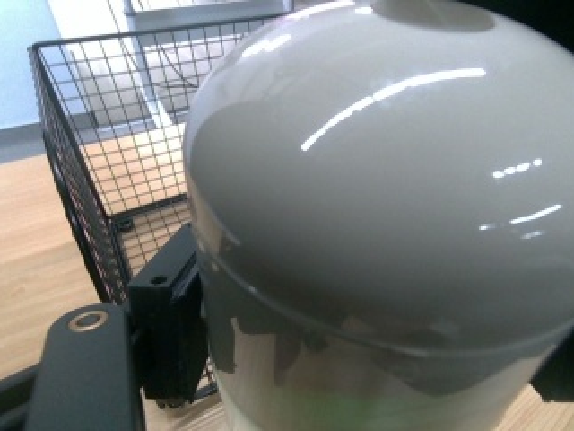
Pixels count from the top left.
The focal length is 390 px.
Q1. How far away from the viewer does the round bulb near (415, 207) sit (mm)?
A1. About 44mm.

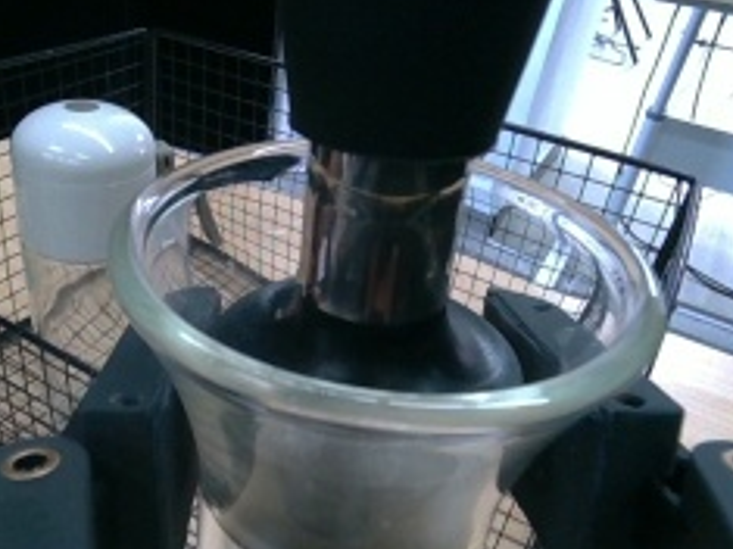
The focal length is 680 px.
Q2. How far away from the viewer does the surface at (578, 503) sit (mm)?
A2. About 79mm.

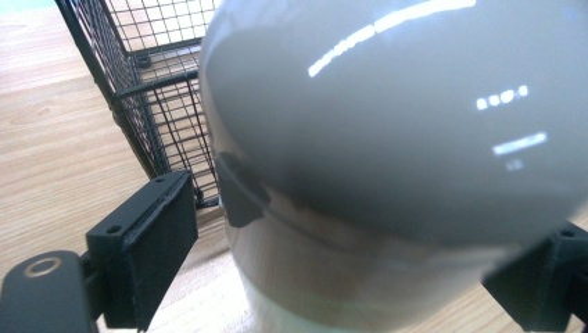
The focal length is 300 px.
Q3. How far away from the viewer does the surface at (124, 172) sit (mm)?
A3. About 217mm.

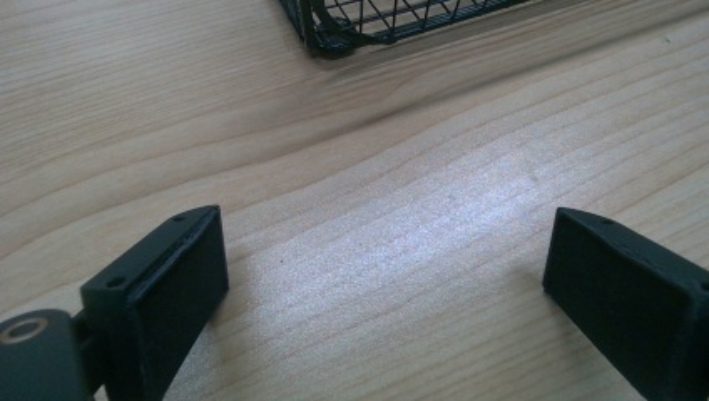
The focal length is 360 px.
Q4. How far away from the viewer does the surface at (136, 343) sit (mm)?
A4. About 57mm.

